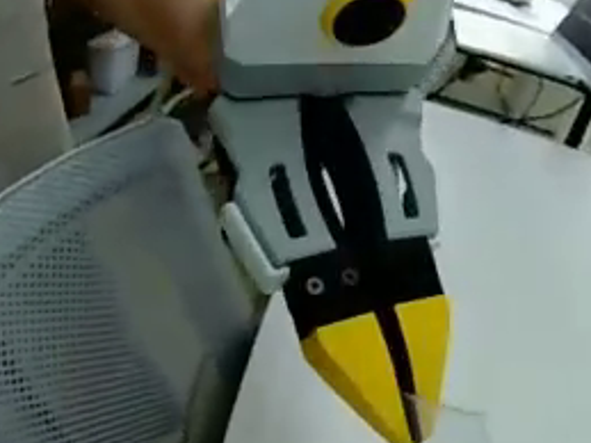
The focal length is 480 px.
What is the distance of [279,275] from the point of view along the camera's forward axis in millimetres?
148

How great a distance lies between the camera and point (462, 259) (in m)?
0.420

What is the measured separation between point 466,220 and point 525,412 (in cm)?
23.1

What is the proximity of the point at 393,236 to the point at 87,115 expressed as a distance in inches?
76.01

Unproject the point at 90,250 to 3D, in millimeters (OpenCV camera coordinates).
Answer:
(-106, 11, 229)

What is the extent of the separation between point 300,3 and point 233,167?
0.055 meters

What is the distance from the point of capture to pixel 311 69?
15.2 cm

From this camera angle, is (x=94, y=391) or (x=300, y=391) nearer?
(x=94, y=391)

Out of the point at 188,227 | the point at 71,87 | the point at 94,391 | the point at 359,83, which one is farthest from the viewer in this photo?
the point at 71,87

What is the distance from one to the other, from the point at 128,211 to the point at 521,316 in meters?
0.313

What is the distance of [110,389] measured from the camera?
232 mm

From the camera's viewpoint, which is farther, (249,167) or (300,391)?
(300,391)

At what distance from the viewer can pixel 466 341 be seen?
339mm

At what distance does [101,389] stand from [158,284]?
67mm

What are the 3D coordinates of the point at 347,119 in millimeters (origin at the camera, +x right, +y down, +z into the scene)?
(18, -37, 173)

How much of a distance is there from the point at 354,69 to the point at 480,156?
49.9 centimetres

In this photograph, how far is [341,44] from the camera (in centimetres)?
14.3

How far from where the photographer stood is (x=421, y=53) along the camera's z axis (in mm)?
155

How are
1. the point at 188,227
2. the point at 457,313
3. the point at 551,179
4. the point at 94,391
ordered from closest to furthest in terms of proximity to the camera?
the point at 94,391 < the point at 188,227 < the point at 457,313 < the point at 551,179

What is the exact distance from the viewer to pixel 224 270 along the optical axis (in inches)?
12.50

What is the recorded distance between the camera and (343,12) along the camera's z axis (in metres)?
0.129

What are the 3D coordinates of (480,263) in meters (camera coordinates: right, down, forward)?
(0.169, 0.038, 0.418)

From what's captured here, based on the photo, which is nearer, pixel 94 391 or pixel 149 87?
pixel 94 391
